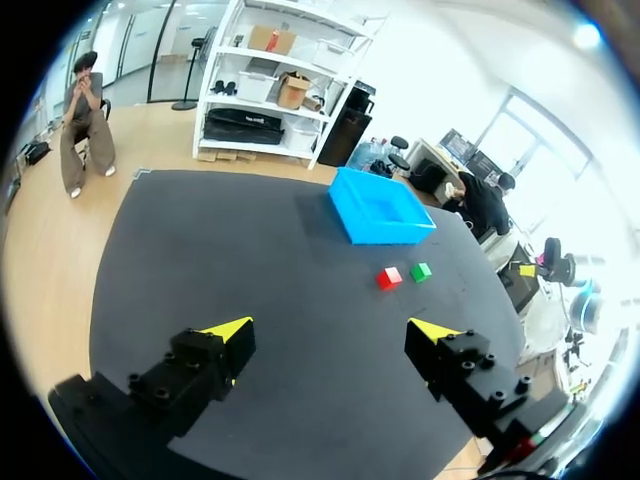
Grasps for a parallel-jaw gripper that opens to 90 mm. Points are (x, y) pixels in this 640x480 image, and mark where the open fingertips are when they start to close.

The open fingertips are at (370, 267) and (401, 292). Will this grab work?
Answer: Yes

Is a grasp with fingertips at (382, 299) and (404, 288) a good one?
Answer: No

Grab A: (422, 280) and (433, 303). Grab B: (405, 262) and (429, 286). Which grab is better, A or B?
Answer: B

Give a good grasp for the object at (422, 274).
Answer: [[411, 264], [423, 286]]

